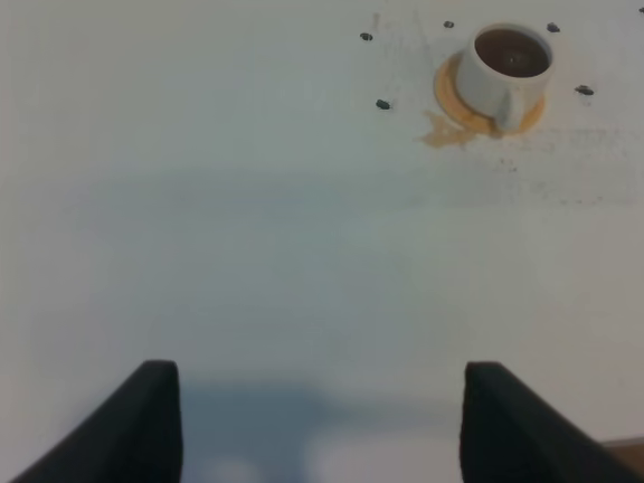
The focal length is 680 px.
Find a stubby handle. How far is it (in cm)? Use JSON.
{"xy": [511, 113], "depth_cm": 42.0}
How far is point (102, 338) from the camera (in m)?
0.345
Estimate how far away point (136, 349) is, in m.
0.343
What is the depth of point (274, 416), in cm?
33.1
